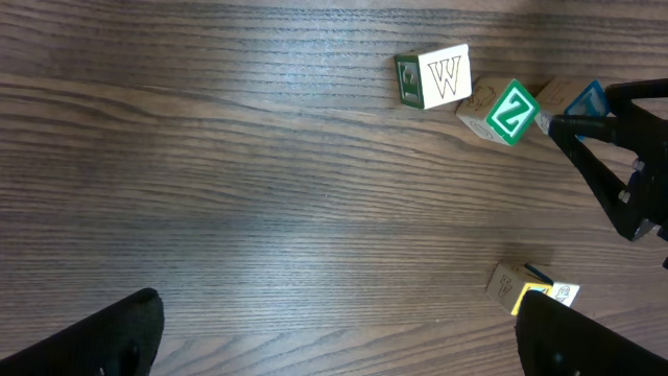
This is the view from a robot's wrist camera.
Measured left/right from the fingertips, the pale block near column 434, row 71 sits 2.1 inches right.
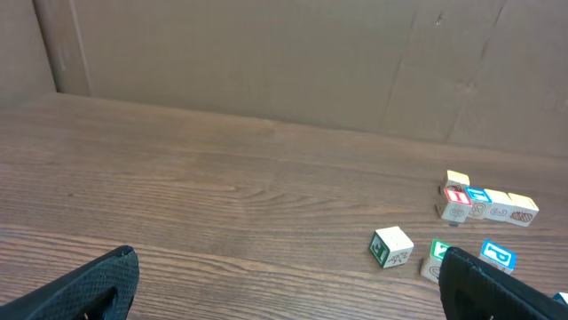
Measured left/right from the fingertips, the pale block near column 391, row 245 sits 4.3 inches right.
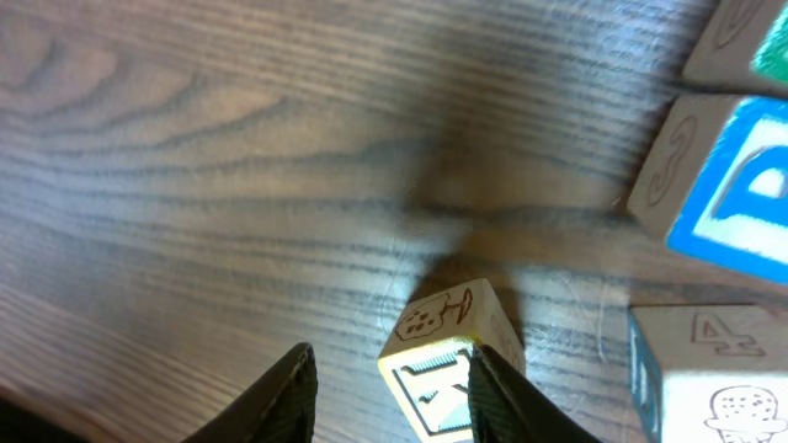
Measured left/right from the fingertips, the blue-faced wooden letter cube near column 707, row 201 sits 2.3 inches right.
